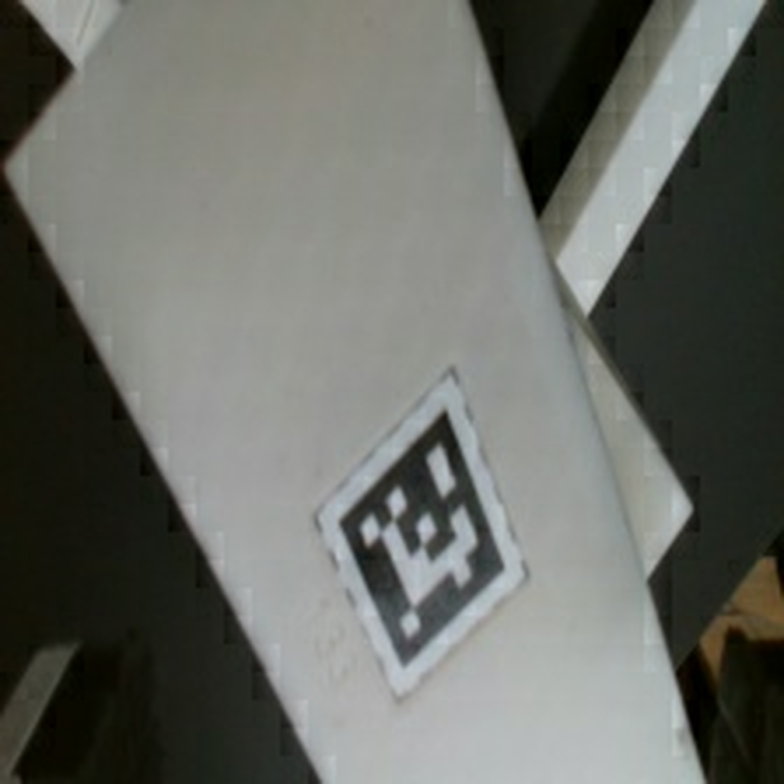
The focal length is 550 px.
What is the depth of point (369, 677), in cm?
9.2
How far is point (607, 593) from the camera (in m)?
0.091
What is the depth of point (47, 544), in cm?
27.0
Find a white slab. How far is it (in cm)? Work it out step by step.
Position in the image: (274, 225)
Opposite edges: (164, 468), (568, 342)
Apparent size = sqrt((568 - 164)**2 + (468 - 342)**2) = 423 px
Actual size ~ 6.1 cm
Distance from the camera = focal length * actual size / apparent size = 550 * 6.1 / 423 = 7.9 cm
